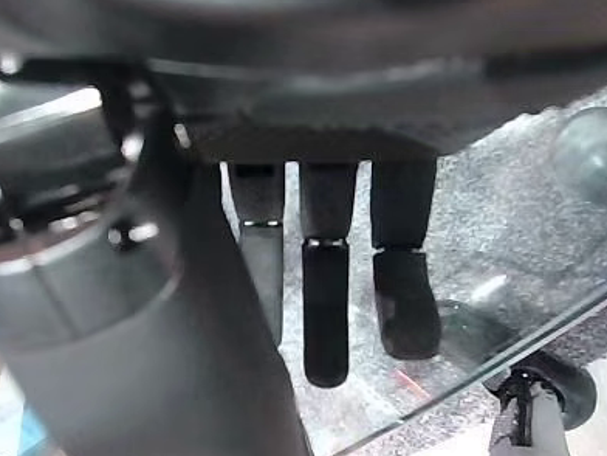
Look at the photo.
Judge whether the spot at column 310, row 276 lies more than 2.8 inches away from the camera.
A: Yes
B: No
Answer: A
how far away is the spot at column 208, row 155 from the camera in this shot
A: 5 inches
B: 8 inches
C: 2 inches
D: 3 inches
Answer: D
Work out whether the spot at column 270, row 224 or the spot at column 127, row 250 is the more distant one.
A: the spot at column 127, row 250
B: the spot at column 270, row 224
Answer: B
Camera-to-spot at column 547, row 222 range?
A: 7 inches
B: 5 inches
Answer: A
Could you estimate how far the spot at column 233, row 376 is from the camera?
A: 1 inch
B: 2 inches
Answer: B
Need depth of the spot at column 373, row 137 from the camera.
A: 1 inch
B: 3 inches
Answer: B
